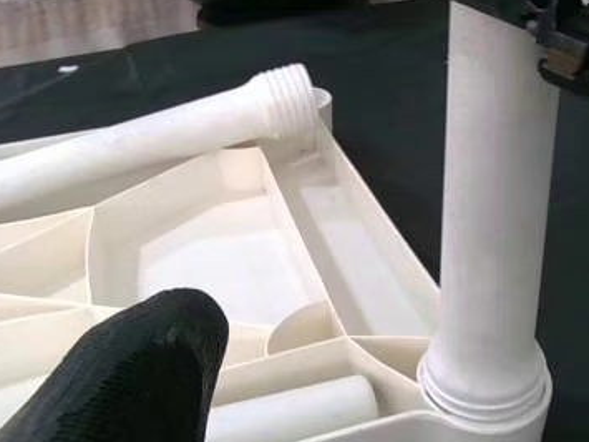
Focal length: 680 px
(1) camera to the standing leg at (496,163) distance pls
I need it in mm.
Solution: 203 mm
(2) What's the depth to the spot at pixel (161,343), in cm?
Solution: 8.4 cm
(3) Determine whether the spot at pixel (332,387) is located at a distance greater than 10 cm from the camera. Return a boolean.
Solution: true
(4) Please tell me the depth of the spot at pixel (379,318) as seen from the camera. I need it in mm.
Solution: 353 mm
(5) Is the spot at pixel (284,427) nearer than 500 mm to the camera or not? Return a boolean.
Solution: true
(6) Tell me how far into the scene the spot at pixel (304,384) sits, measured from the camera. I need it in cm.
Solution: 29.2 cm
